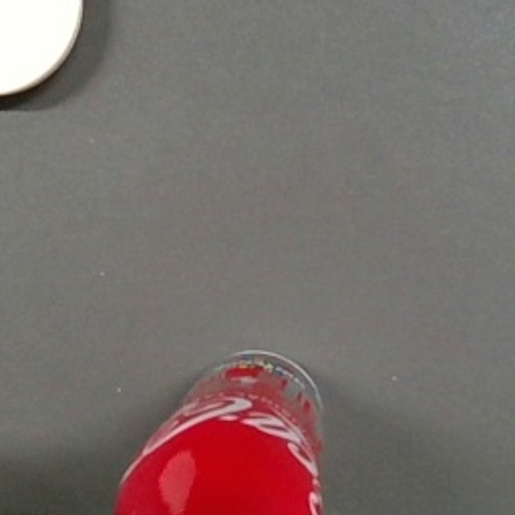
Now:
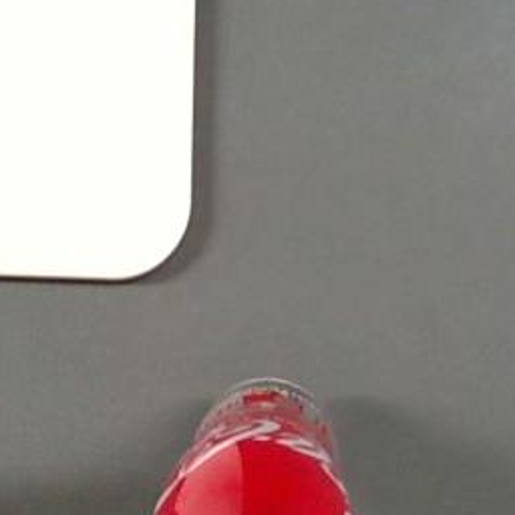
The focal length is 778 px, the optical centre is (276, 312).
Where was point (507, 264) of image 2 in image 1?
[465, 87]
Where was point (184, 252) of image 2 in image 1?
[72, 72]
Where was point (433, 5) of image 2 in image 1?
out of view
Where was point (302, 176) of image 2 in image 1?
out of view
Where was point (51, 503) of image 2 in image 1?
out of view
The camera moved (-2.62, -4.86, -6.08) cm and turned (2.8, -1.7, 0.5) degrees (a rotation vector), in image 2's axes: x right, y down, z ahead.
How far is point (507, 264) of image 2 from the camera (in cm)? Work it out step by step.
In image 1: (465, 87)
Lens distortion: small
Corrected for the turn = (465, 87) rotated by (-2.8, 1.7, -0.5) degrees = (485, 124)
Shift in y = 124 - 264 = -140 px
Pixels from centre = 124 - 312 = -188 px
Depth = (focal length * move down - pixels from centre * move ahead) / shift = (778 * (-4.86) - (-188) * (-6.08)) / (-140) = (-3781.08 - 1143.04) / (-140) = -4924.12 / (-140) = 35.2 cm
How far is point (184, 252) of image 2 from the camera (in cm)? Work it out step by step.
In image 1: (72, 72)
Lens distortion: small
Corrected for the turn = (72, 72) rotated by (-2.8, 1.7, -0.5) degrees = (97, 116)
Shift in y = 116 - 252 = -136 px
Pixels from centre = 116 - 312 = -196 px
Depth = (focal length * move down - pixels from centre * move ahead) / shift = (778 * (-4.86) - (-196) * (-6.08)) / (-136) = (-3781.08 - 1191.68) / (-136) = -4972.76 / (-136) = 36.6 cm
